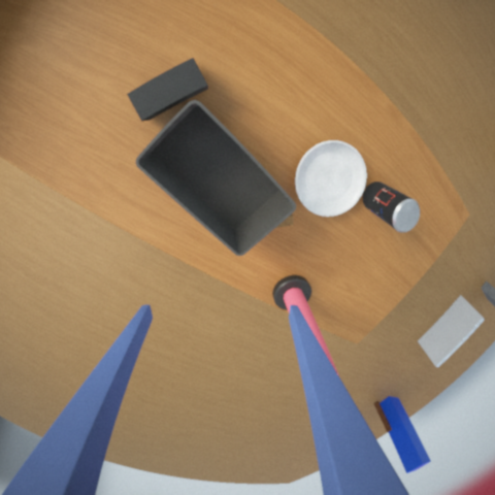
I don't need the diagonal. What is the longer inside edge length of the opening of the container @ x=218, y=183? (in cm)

approximately 22 cm

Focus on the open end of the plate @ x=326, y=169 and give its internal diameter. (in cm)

approximately 14 cm

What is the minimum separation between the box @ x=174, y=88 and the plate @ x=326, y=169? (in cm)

approximately 20 cm

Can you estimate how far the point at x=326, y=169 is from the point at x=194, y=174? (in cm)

approximately 25 cm

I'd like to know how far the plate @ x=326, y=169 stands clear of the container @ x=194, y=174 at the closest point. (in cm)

approximately 3 cm

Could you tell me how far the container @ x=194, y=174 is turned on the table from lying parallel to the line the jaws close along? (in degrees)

approximately 48°

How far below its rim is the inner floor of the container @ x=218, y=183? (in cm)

approximately 10 cm

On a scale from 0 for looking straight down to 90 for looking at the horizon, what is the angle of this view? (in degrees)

approximately 29°

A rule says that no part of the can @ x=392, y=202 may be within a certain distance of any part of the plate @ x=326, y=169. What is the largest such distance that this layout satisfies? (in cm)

approximately 1 cm

